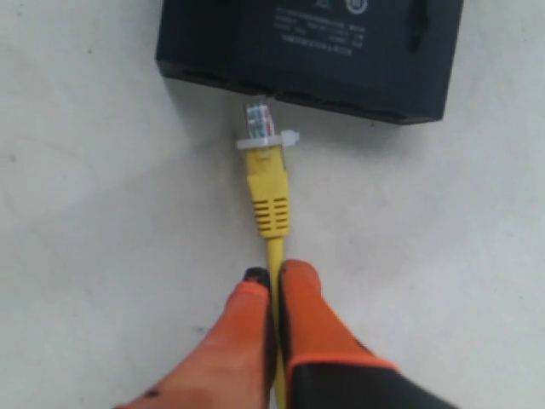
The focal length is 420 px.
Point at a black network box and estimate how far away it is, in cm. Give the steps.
Pixel: (370, 59)
Opposite edges: (158, 62), (452, 62)
Size in the image = 452 - 158 = 294 px
Physical size ≈ 8.2 cm
Distance from the camera = focal length * physical size / size in the image = 420 * 8.2 / 294 = 11.7 cm
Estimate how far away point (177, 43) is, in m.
0.106
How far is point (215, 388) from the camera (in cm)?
6.4
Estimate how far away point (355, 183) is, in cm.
14.4
